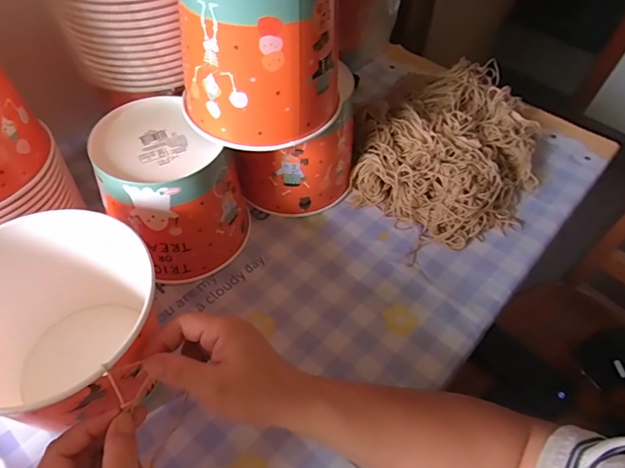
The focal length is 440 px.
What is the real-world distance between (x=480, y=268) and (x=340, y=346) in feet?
0.659

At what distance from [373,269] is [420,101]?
10.19 inches

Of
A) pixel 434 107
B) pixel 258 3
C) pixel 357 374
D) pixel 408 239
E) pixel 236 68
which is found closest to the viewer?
pixel 258 3

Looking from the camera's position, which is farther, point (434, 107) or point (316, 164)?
point (434, 107)

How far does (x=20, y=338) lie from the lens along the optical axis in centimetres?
38.1

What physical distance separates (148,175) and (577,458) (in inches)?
15.90

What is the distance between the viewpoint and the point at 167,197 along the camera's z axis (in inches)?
15.47

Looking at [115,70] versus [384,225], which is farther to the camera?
[384,225]

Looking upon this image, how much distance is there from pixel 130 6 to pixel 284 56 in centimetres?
16.9

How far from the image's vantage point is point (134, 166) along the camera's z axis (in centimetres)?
40.3

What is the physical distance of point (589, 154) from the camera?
2.206ft

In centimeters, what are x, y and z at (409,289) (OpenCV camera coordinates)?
(10.6, 6.3, 48.9)

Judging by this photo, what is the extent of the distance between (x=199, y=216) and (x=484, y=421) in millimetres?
305

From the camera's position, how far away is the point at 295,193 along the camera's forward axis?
20.65 inches

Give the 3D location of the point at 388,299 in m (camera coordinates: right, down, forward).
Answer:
(0.082, 0.073, 0.479)

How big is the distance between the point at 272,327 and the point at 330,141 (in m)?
0.212

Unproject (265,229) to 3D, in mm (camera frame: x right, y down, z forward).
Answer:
(-58, -5, 530)

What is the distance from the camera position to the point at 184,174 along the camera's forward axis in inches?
15.32

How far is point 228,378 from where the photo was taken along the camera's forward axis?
295mm

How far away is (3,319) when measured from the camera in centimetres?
36.7

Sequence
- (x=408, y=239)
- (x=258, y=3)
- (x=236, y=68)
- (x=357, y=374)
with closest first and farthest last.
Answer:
(x=258, y=3) → (x=236, y=68) → (x=357, y=374) → (x=408, y=239)

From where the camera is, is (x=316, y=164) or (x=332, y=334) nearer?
(x=332, y=334)

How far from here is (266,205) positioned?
1.782 ft
